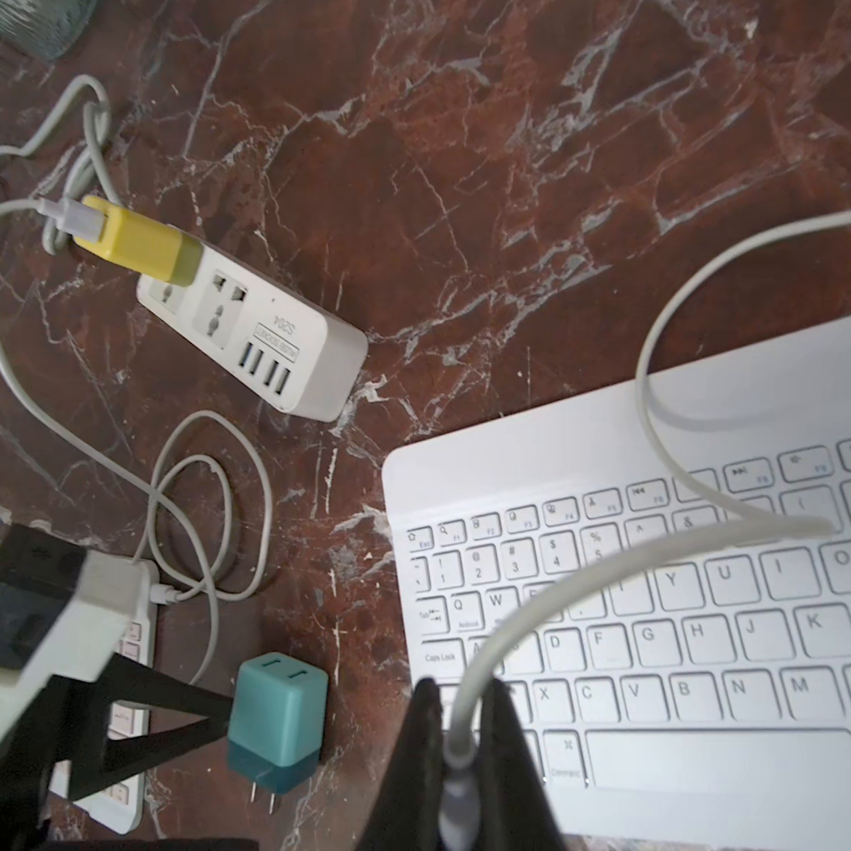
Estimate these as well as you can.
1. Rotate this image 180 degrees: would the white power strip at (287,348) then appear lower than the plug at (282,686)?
yes
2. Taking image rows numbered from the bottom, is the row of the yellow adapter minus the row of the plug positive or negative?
positive
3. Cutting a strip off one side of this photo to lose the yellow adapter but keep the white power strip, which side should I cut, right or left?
left
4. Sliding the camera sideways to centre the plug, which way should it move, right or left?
left
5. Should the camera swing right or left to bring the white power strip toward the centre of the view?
left
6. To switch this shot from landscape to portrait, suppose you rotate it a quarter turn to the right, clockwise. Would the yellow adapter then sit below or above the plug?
above
